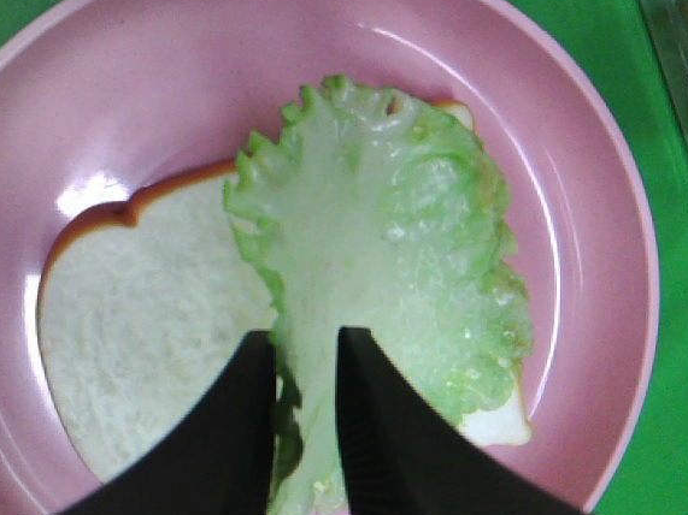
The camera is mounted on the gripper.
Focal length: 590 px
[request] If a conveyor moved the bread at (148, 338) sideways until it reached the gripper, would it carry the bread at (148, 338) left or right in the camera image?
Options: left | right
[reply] right
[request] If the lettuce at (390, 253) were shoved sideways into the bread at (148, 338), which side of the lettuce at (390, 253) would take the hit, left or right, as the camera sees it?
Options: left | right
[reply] left
